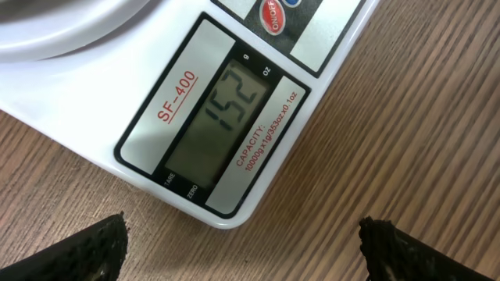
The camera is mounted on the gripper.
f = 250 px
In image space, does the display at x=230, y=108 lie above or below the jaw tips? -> The display at x=230, y=108 appears above the jaw tips in the camera image.
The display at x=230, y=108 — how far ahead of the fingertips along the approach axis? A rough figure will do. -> Approximately 3 cm.
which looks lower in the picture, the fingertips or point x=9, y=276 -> In the picture, point x=9, y=276 appears lower than the fingertips.
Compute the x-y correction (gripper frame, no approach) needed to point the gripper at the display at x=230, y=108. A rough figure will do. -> Move 1 cm to the left and 4 cm up.
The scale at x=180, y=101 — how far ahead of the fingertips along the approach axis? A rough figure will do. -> Approximately 3 cm.
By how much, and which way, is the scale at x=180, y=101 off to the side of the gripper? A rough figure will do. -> From here, 3 cm to the left.
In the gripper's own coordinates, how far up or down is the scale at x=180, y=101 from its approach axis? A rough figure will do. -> In the tool frame, the vertical correction needed to align with the scale at x=180, y=101 is 4 cm up.
